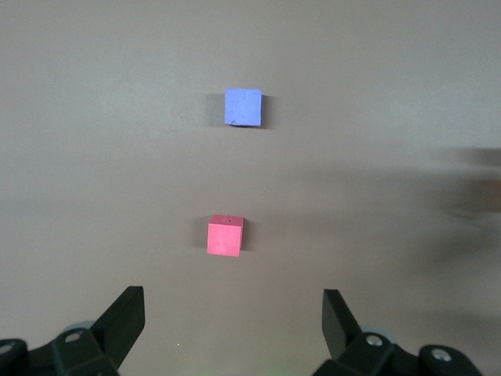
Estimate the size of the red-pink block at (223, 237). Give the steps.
True span ≈ 7.6 cm
Endpoints: (222, 254), (226, 215)
Apparent span = √((226 − 222)² + (254 − 215)²) = 39 px
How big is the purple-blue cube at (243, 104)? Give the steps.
True span ≈ 6.0 cm
Endpoints: (243, 88), (243, 125)
Apparent span = 125 − 88 = 37 px
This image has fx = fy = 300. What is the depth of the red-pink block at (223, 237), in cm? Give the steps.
Distance = focal length × true span / apparent span = 300 × 7.6 / 39 = 58.5 cm
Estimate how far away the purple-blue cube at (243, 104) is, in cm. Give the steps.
Distance = focal length × true span / apparent span = 300 × 6.0 / 37 = 48.6 cm
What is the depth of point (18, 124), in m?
0.583
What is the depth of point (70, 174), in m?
0.598
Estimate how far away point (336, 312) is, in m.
0.128
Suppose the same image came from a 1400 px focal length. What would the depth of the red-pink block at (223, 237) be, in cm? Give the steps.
Distance = focal length × true span / apparent span = 1400 × 7.6 / 39 = 272.8 cm
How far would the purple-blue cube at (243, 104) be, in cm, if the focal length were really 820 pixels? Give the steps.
Distance = focal length × true span / apparent span = 820 × 6.0 / 37 = 133.0 cm
